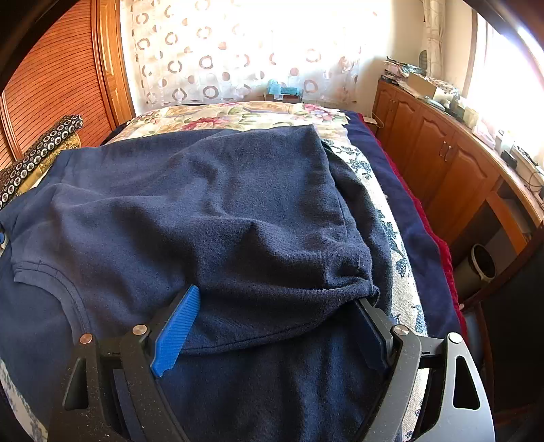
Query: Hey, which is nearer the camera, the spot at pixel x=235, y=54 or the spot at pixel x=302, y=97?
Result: The spot at pixel x=235, y=54
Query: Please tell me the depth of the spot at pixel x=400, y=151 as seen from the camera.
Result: Approx. 1.35 m
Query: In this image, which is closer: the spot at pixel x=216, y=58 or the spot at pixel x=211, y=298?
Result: The spot at pixel x=211, y=298
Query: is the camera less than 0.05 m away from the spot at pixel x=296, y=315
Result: No
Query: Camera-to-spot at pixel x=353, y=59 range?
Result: Approx. 1.32 m
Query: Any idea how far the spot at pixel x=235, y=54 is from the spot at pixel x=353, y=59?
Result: Approx. 1.04 m
